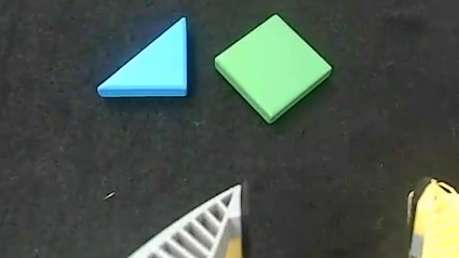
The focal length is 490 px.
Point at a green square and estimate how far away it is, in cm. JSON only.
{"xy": [271, 66], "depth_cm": 19.9}
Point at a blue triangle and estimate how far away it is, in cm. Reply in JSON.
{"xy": [152, 66], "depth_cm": 19.5}
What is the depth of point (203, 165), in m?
0.19
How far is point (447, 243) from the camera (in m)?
0.11
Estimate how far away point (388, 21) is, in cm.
22.3
